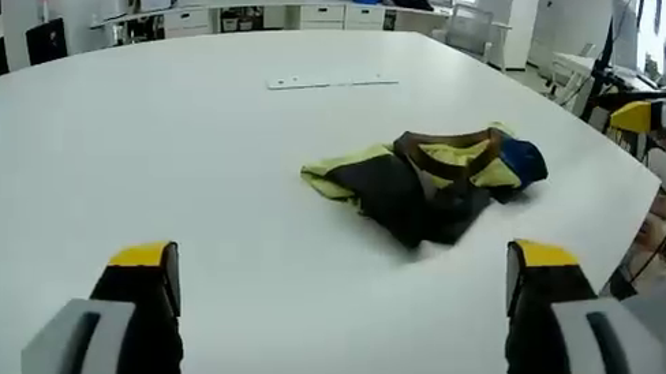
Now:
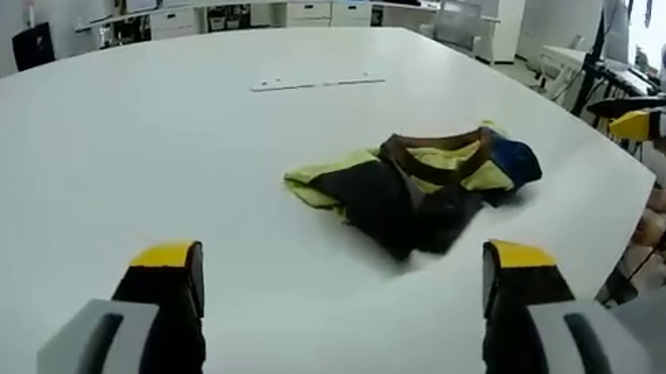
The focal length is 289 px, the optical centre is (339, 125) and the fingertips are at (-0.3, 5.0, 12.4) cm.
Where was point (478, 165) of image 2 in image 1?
[486, 163]
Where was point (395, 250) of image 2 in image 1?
[406, 240]
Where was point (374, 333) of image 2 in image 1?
[386, 320]
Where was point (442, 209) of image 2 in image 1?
[452, 203]
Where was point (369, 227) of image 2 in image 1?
[382, 218]
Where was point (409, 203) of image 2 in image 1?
[422, 197]
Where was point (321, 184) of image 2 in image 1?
[337, 177]
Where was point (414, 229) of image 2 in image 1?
[426, 222]
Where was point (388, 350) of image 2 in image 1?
[399, 336]
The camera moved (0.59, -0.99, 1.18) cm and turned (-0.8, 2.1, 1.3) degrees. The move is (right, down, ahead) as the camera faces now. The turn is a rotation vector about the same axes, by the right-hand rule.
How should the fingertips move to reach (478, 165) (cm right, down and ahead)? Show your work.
Match in image 1: (486, 163)
Lens distortion: large, but it has little effect on this depth
Corrected for the turn = (486, 163) rotated by (0.8, -2.1, -1.3) degrees = (473, 155)
Shift in y = 155 - 165 = -10 px
Pixels from centre = 155 - 125 = 30 px
Depth = (focal length × move down - pixels from centre × move ahead) / shift = (289 × (-0.99) - 30 × 1.18) / (-10) = (-286.11 - 35.4) / (-10) = -321.51 / (-10) = 32.2 cm
Right of the camera ≈ 17.1 cm
Down from the camera ≈ 4.9 cm
From the fingertips = (right, down, depth) - fingertips = (17.1, 4.9, 32.2) - (-0.3, 5.0, 12.4) = (17.4, -0.1, 19.8) cm
Between the fingers? no
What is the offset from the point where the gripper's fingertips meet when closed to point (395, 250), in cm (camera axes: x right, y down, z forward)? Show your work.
Match in image 1: (406, 240)
Lens distortion: small
Corrected for the turn = (406, 240) rotated by (0.8, -2.1, -1.3) degrees = (397, 233)
Shift in y = 233 - 250 = -17 px
Pixels from centre = 233 - 125 = 108 px
Depth = (focal length × move down - pixels from centre × move ahead) / shift = (289 × (-0.99) - 108 × 1.18) / (-17) = (-286.11 - 127.44) / (-17) = -413.55 / (-17) = 24.3 cm
Right of the camera ≈ 5.1 cm
Down from the camera ≈ 11.4 cm
From the fingertips = (right, down, depth) - fingertips = (5.1, 11.4, 24.3) - (-0.3, 5.0, 12.4) = (5.4, 6.4, 11.9) cm
Between the fingers? no
